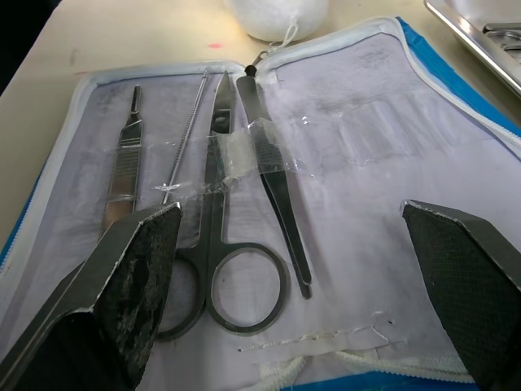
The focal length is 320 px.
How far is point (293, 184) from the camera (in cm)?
10.8
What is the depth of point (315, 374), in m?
0.075
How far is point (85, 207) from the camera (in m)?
0.105
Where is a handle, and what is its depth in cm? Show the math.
Position in the image: (226, 252)
Edges: (242, 333), (251, 243)
Size in pixels = √((251 − 242)² + (333 − 243)²) = 90 px
Actual size ≈ 2.5 cm
Distance = focal length × actual size ÷ size in pixels = 320 × 2.5 ÷ 90 = 8.9 cm
